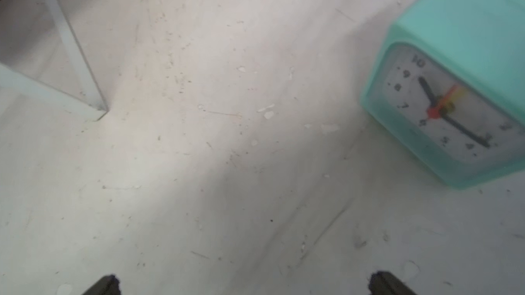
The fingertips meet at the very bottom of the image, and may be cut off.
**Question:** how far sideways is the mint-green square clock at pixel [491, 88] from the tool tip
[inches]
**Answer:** Right by 2.8 inches.

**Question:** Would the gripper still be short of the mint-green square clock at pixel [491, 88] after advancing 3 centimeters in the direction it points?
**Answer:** No.

